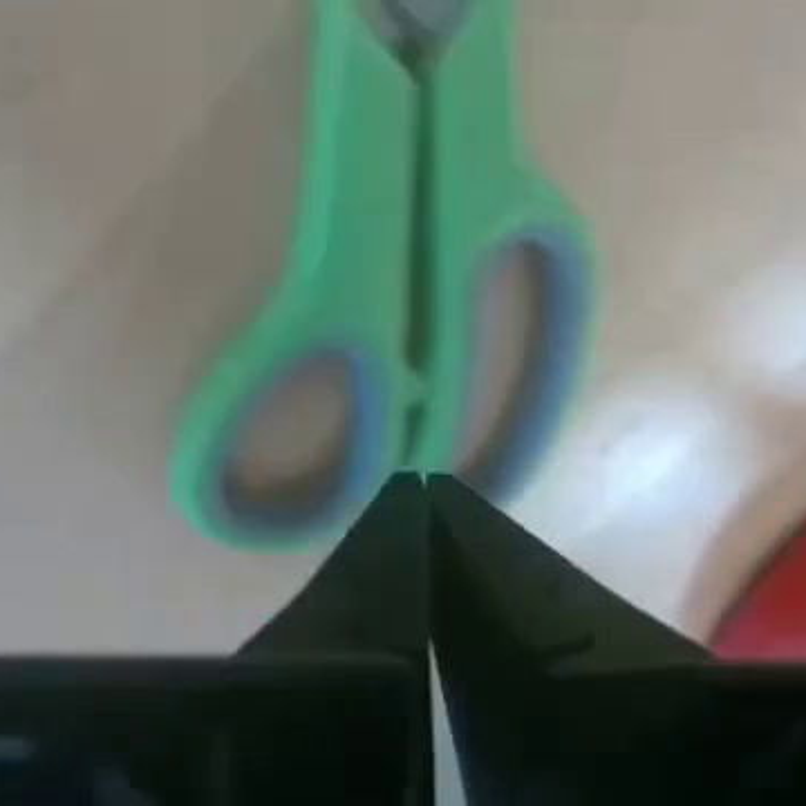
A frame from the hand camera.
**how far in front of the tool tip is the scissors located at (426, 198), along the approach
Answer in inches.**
The scissors: 0.9 inches.

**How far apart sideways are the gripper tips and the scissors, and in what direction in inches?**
0.1 inches to the right or so.

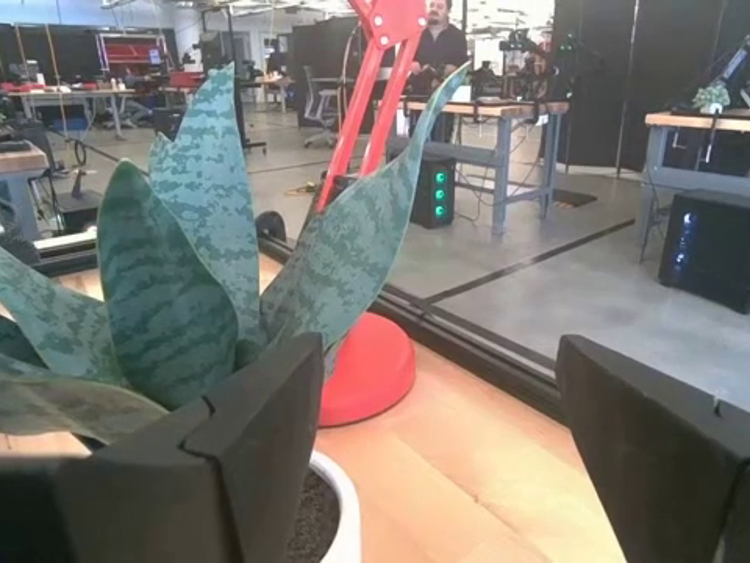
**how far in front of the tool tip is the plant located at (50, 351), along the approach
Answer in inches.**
The plant located at (50, 351): 1.2 inches.

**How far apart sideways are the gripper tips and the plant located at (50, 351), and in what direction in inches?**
4.3 inches to the left or so.

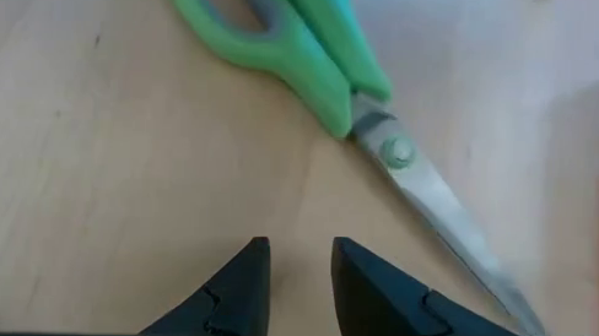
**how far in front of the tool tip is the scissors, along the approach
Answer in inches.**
The scissors: 1.4 inches.

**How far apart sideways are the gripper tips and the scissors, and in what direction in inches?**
0.3 inches to the right or so.

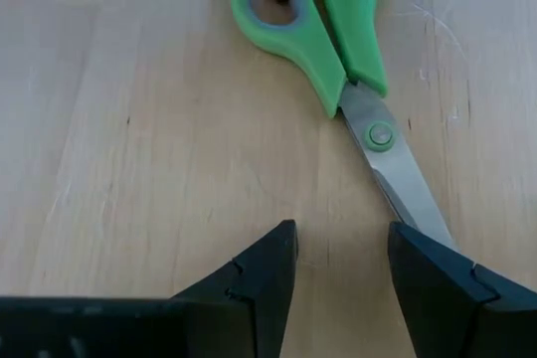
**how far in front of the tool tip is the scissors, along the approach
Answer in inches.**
The scissors: 0.5 inches.

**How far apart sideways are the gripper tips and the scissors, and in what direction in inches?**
0.5 inches to the right or so.

